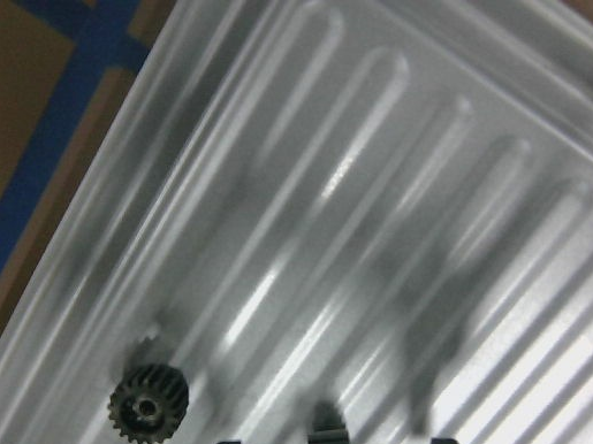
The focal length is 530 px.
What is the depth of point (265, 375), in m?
0.158
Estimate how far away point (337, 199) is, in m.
0.144
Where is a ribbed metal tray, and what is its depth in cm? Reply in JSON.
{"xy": [384, 207], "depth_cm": 14.4}
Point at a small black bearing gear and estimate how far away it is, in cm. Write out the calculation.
Position in the image: (149, 403)
Opposite edges: (129, 439), (169, 366)
Size in pixels = sqrt((169 - 129)^2 + (439 - 366)^2) = 83 px
True size: about 2.3 cm
Depth = focal length * true size / size in pixels = 530 * 2.3 / 83 = 14.7 cm
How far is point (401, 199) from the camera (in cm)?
14.3
